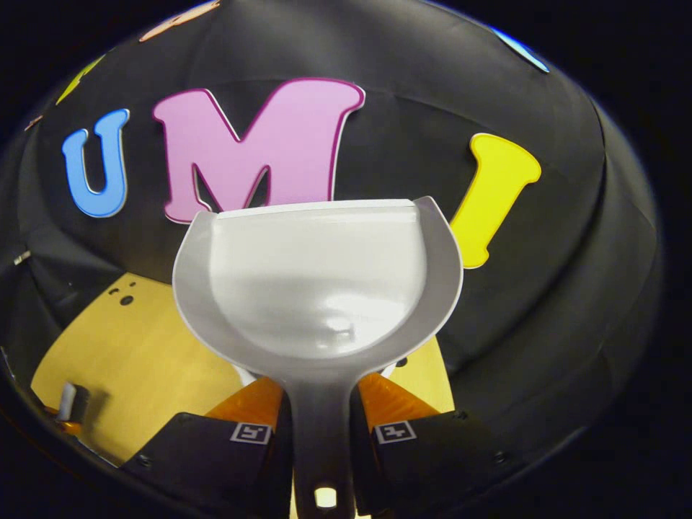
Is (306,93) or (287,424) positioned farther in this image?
(306,93)

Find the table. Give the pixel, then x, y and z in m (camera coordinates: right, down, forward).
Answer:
[142,360], at (-0.394, 0.230, 0.275)

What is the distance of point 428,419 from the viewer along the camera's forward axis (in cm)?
6.4

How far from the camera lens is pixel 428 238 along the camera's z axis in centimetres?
16.7

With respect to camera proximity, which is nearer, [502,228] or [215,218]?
[215,218]

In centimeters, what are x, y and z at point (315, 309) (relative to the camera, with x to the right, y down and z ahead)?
(-2.1, 3.9, 15.5)

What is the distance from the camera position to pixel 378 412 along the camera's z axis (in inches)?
3.13

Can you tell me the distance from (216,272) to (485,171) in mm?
389

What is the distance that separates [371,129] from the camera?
0.271 m

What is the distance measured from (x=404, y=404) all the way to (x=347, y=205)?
15.8 cm

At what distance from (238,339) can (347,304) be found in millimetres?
80

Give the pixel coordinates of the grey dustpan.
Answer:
[315, 288]

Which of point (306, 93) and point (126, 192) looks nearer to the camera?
point (306, 93)

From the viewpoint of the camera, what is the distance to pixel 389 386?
0.105 m

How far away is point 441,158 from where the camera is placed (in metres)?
0.292

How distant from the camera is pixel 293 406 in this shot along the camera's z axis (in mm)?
84

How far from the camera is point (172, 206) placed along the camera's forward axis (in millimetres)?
348

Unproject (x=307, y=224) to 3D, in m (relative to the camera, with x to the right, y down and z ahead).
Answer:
(-0.030, -0.031, 0.176)

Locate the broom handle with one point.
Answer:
(68, 401)

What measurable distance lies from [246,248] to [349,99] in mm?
258
